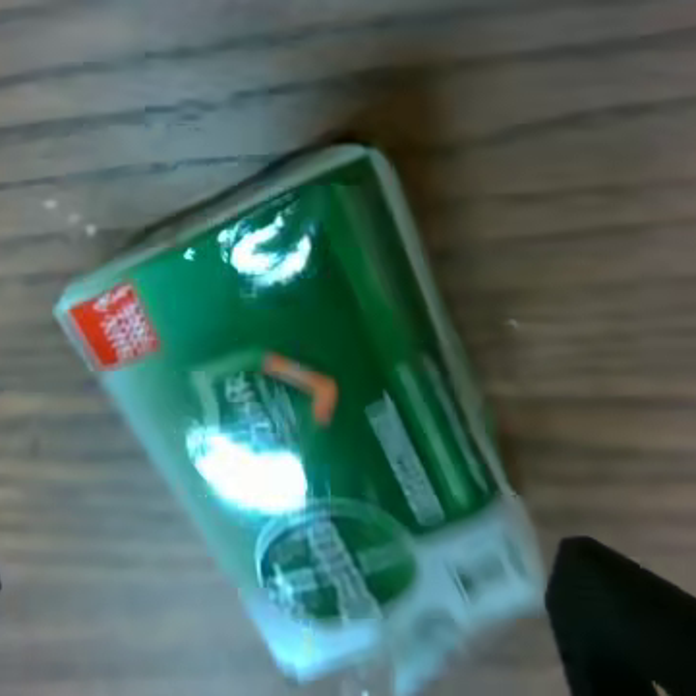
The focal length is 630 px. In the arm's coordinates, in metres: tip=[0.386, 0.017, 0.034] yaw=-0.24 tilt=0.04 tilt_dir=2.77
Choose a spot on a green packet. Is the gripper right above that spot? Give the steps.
Green packet: at (300, 426)
Going straight down, the gripper lands at: (265, 527)
Offset right in the picture ~ 0.005 m
Offset up in the picture ~ 0.020 m
Picture right, in the arm's axes = (cos(yaw), sin(yaw)) = (cos(-0.24), sin(-0.24)) = (0.971, -0.238)
Picture up, in the arm's axes = (-sin(yaw), cos(yaw)) = (0.238, 0.971)
Move = offset right * picture right + offset up * picture up = 0.005 * (0.971, -0.238) + 0.020 * (0.238, 0.971) = (0.010, 0.018) m
Target = tip + move = (0.386, 0.017) + (0.010, 0.018) = (0.396, 0.035) m
Distance to move = sqrt(0.010**2 + 0.018**2) = 0.021 m
Lined up (within 0.02 m)? 0.021 >= 0.02, so no
